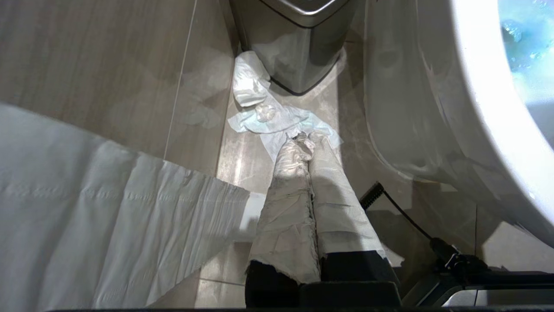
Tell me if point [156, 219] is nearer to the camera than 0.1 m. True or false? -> false
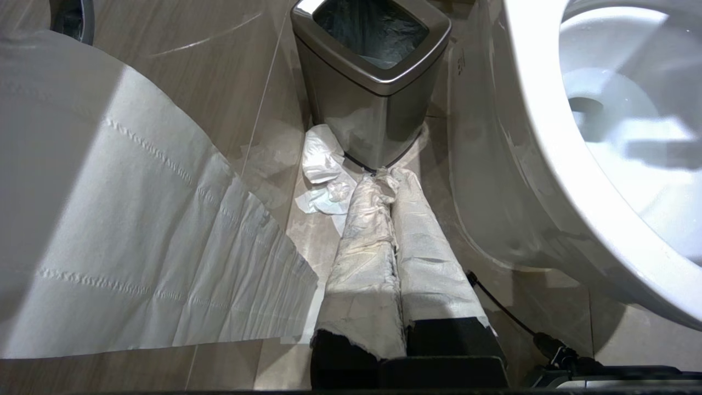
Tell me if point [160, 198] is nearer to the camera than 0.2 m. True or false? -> true
